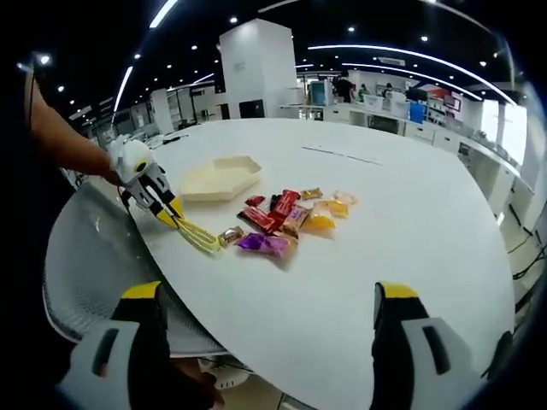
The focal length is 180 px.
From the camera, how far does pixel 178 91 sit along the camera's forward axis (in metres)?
4.785

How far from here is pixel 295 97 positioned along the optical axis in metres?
2.470

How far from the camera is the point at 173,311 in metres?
0.187

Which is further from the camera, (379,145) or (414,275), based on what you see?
(379,145)

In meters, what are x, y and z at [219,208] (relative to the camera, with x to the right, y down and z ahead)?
(-0.106, 0.004, 0.362)

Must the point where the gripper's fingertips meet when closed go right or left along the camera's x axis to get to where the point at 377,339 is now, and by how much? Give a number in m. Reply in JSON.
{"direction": "right", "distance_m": 0.038}

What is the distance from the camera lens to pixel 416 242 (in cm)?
22.5

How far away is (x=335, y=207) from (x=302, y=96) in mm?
2849

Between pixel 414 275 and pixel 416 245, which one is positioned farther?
pixel 416 245

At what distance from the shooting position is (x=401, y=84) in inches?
149.17

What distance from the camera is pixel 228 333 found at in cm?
16.0

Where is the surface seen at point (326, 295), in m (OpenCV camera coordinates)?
(0.067, 0.106, 0.190)

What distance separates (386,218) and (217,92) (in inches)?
162.80

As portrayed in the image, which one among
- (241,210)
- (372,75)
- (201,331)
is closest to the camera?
(201,331)

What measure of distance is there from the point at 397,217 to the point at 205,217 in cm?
37.7

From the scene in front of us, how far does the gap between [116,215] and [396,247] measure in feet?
2.025

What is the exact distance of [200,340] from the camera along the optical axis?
0.153 metres

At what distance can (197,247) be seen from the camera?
27.6 cm

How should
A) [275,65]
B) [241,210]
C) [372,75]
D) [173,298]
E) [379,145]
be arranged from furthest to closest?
[372,75] > [275,65] > [379,145] > [241,210] > [173,298]

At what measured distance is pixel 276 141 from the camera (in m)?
0.733

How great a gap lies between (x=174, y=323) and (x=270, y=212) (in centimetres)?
23.3

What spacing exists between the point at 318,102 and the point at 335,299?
2.740 metres

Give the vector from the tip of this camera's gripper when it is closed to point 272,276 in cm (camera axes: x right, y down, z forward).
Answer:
(-0.9, 3.6, 9.5)

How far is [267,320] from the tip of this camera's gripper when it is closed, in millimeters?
86

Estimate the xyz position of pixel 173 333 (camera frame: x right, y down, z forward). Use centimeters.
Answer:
(-11.9, 15.5, 15.5)

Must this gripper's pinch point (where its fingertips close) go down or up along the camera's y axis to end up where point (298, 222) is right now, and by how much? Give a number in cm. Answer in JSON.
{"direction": "up", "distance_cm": 3.1}

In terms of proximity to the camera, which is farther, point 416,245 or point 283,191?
point 283,191
